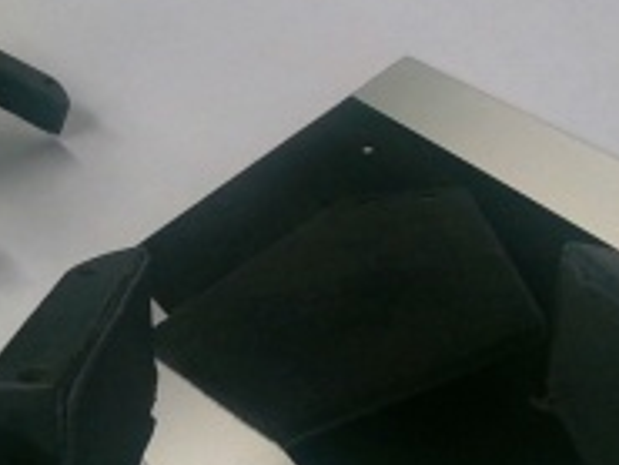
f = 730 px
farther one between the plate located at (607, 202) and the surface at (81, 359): The plate located at (607, 202)
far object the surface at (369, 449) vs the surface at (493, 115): The surface at (493, 115)
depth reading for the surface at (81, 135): 29.4 cm
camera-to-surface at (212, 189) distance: 25.5 cm
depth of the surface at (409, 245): 21.6 cm
